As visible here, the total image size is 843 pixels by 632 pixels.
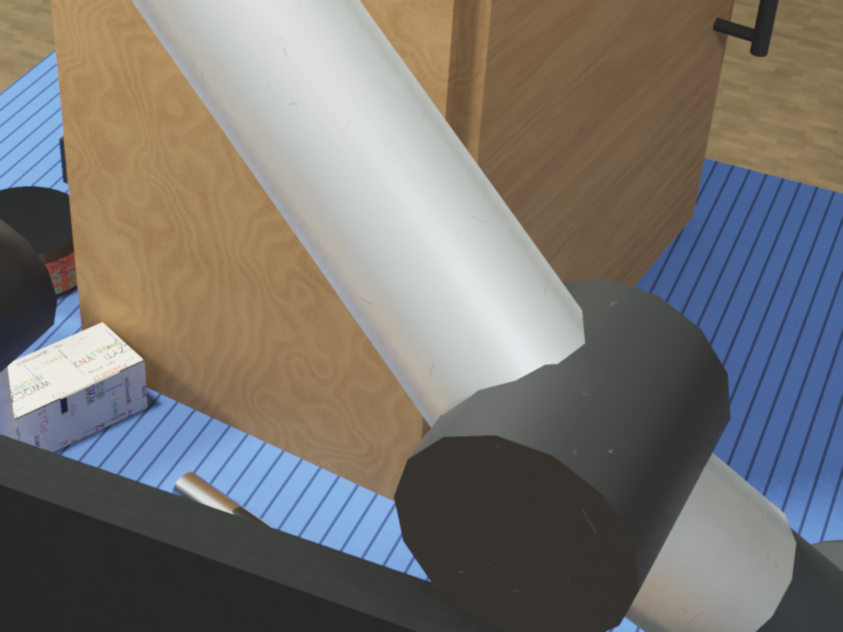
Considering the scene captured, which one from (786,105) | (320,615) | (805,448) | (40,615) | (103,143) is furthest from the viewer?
(786,105)

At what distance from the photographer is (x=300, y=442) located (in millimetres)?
915

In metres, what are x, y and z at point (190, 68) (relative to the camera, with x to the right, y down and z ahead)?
(-0.064, -0.068, 0.454)

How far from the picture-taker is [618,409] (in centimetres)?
42.1

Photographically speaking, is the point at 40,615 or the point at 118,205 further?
the point at 118,205

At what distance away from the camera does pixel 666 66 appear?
954 mm

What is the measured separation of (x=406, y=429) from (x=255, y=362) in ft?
0.314

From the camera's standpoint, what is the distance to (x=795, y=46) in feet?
9.960

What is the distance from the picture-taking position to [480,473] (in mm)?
416

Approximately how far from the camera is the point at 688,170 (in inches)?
42.37

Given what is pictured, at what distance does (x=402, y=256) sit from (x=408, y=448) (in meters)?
0.447

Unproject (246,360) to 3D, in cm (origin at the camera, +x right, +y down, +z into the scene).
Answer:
(-9.6, 2.4, 90.3)

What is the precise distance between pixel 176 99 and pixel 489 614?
17.63 inches

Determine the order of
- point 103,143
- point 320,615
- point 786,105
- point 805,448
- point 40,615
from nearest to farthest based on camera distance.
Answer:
point 320,615 → point 40,615 → point 103,143 → point 805,448 → point 786,105

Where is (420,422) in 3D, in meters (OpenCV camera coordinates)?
(-0.001, 0.055, 0.856)

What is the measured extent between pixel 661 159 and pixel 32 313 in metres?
0.450

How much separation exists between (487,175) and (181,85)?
0.539 feet

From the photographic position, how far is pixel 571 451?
1.327 feet

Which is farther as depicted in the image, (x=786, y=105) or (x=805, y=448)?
(x=786, y=105)

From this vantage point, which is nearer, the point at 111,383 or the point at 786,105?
the point at 111,383

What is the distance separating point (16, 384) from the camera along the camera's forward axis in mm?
904

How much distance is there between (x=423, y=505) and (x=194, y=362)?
1.680ft

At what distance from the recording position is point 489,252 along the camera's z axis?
434mm
